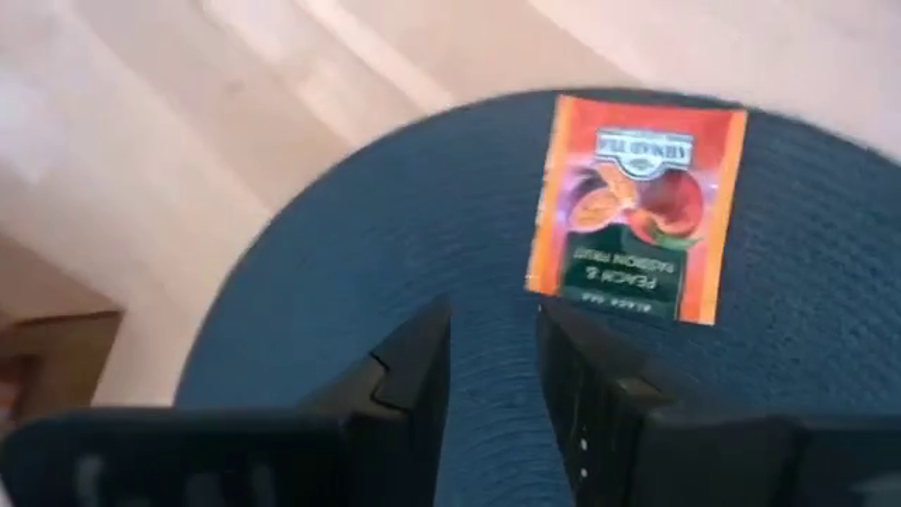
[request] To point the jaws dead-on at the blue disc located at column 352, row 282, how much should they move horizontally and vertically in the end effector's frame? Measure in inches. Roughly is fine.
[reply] Left 2 in / down 1 in
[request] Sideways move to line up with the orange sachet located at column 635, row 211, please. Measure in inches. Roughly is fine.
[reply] Right 2 in
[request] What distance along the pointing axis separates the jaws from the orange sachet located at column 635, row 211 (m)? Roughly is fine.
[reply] 0.07 m
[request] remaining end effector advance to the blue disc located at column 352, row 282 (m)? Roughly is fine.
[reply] 0.09 m
